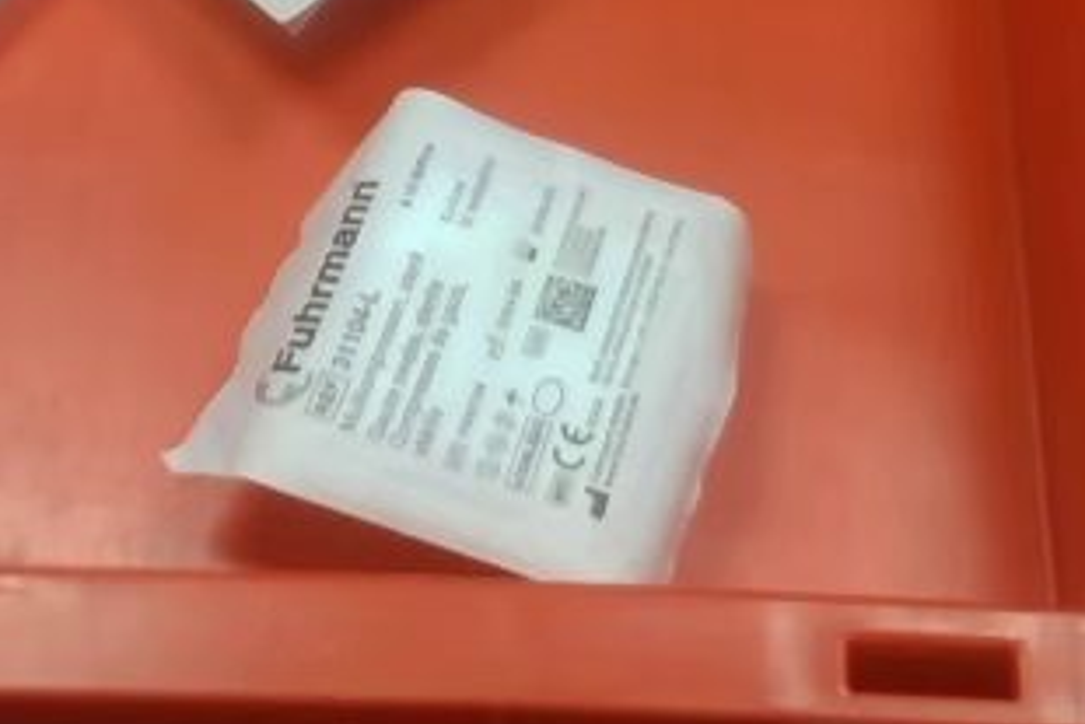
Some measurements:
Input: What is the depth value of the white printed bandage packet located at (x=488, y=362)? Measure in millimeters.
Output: about 329 millimeters
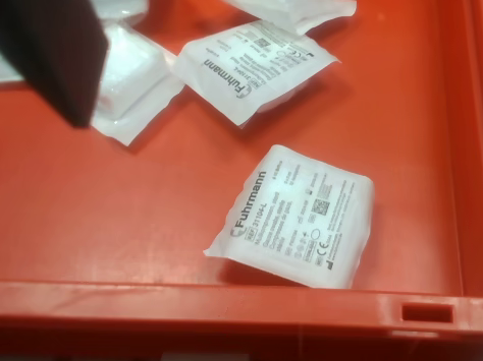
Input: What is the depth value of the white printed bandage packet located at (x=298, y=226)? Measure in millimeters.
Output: about 329 millimeters
